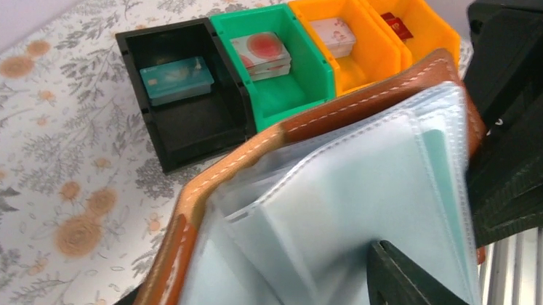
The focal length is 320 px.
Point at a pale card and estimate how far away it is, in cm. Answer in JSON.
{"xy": [336, 35], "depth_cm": 50.9}
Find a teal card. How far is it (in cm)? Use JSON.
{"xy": [176, 78], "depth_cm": 43.9}
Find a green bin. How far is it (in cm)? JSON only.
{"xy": [297, 91], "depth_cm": 48.9}
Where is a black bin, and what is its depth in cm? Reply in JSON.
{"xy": [195, 127], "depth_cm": 42.8}
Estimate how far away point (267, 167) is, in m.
0.080
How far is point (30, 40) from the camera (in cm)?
45.1
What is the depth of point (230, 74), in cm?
38.4
